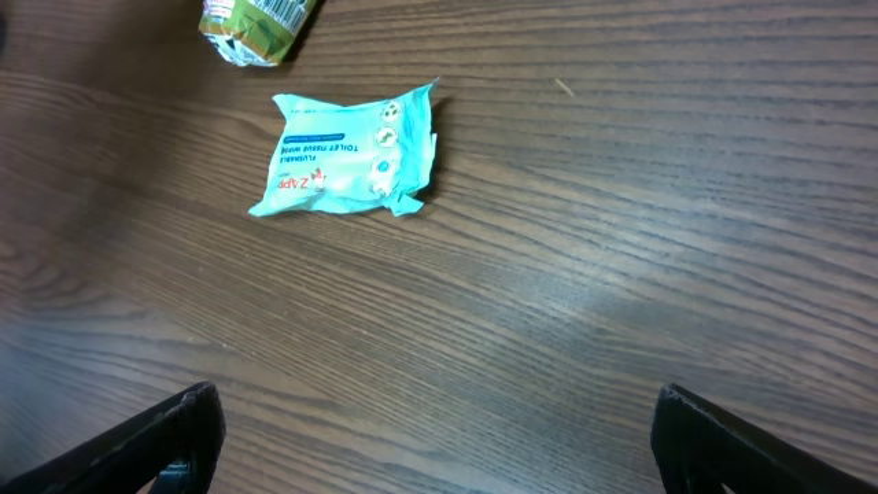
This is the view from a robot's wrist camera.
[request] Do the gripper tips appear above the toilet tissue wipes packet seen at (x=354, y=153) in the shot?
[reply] No.
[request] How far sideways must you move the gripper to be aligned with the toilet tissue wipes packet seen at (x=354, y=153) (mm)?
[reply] 47 mm to the left.
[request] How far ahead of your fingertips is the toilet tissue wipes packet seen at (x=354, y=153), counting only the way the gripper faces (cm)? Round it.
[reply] 18 cm.
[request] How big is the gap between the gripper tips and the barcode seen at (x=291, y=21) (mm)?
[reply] 289 mm.
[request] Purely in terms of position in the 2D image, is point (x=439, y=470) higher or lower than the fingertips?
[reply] Lower.
